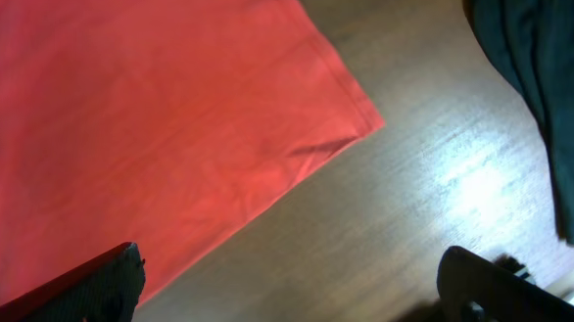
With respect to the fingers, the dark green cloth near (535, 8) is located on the right.
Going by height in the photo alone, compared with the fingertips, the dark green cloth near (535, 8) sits higher.
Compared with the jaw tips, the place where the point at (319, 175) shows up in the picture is higher.
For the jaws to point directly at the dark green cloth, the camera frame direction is up.
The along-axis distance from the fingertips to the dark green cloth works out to 0.276 m.
